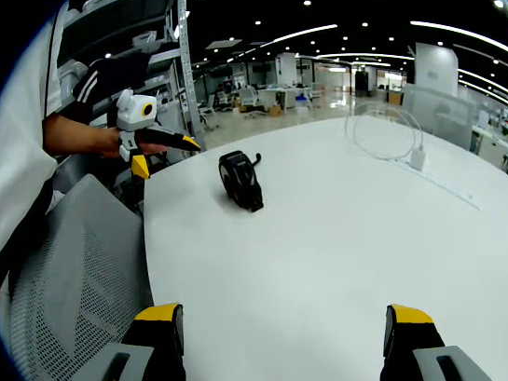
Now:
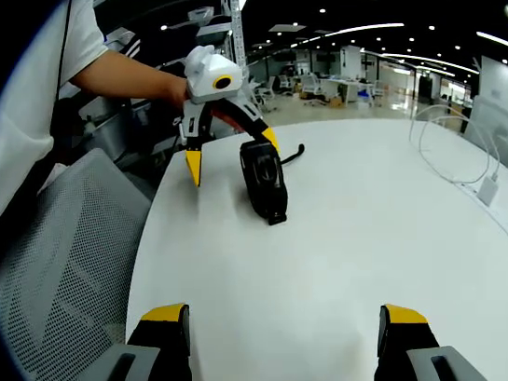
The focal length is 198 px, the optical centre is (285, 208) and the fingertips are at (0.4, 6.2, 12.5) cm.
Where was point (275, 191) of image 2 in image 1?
[251, 187]
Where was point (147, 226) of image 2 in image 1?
[148, 239]
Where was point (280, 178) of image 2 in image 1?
[254, 177]
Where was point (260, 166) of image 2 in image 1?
[240, 169]
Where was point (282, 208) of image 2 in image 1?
[259, 198]
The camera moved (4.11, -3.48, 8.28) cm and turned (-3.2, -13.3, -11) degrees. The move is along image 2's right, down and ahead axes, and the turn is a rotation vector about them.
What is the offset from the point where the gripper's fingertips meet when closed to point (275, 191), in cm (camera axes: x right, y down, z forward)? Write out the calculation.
In image 1: (251, 187)
Lens distortion: small
Without the rotation = (251, 187) rotated by (3.2, 13.3, 11) degrees = (303, 174)
Shift in x = 303 - 275 = 28 px
Pixels from centre = 303 - 285 = 18 px
Depth = (focal length × move right - pixels from centre × move ahead) / shift = (198 × 4.11 - 18 × 8.28) / 28 = (813.78 - 149.04) / 28 = 664.74 / 28 = 23.7 cm
Right of the camera = (x - centre x) × depth / focal length = (275 - 285) × 23.7 / 198 = -1.2 cm
Down from the camera = (y - centre y) × depth / focal length = (191 - 208) × 23.7 / 198 = -2.0 cm
Offset = (right, down, depth) - fingertips = (-1.2, -2.0, 23.7) - (0.4, 6.2, 12.5) = (-1.6, -8.2, 11.2) cm
Between the fingers? no
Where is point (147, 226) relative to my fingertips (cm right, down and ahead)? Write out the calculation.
In image 1: (148, 239)
Lens distortion: significant, but it mostly cancels in the depth
Without the rotation = (148, 239) rotated by (3.2, 13.3, 11) degrees = (206, 205)
Shift in x = 206 - 147 = 59 px
Pixels from centre = 206 - 285 = -79 px
Depth = (focal length × move right - pixels from centre × move ahead) / shift = (198 × 4.11 - (-79) × 8.28) / 59 = (813.78 - (-654.12)) / 59 = 1467.9 / 59 = 24.9 cm
Right of the camera ≈ -21.1 cm
Down from the camera ≈ 2.7 cm
Offset = (right, down, depth) - fingertips = (-21.1, 2.7, 24.9) - (0.4, 6.2, 12.5) = (-21.5, -3.5, 12.4) cm
Between the fingers? no
